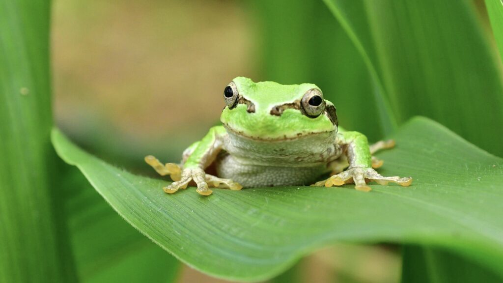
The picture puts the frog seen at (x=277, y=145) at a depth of 7.0 cm.
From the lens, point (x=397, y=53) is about 7.5 cm away.
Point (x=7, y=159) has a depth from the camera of 6.7 cm.
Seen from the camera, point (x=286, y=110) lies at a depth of 6.8 cm.
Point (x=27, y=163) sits 6.8 cm from the camera.
